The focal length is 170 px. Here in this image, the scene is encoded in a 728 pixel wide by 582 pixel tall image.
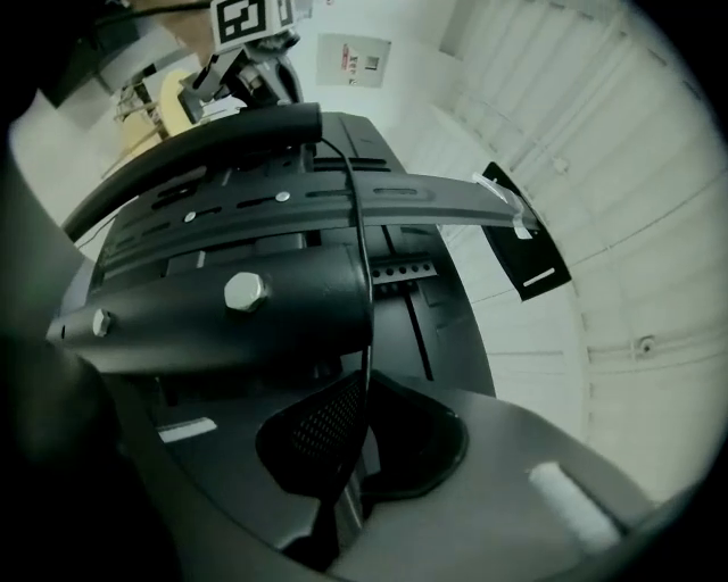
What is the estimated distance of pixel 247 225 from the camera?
111 millimetres

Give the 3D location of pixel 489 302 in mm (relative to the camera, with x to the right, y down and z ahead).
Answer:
(1208, 143, 1458)

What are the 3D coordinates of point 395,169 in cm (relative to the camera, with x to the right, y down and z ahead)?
(6.6, -26.5, 33.6)

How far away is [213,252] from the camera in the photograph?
10.5 cm

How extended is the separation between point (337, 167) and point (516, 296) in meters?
1.618

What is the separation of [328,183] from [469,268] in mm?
1907

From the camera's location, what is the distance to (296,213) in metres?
0.118

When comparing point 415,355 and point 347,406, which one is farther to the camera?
point 415,355

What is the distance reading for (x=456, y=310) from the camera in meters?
0.233

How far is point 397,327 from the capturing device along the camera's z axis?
0.197 metres

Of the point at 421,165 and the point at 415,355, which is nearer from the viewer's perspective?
the point at 415,355

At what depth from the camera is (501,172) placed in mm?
234

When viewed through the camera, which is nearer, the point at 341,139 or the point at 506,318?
the point at 341,139

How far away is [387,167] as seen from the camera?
258mm

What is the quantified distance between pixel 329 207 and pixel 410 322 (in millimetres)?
156

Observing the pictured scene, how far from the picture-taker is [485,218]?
0.159 m

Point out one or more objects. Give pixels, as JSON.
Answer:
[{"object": "cable", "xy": [364, 257]}]

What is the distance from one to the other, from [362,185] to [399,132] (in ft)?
7.389
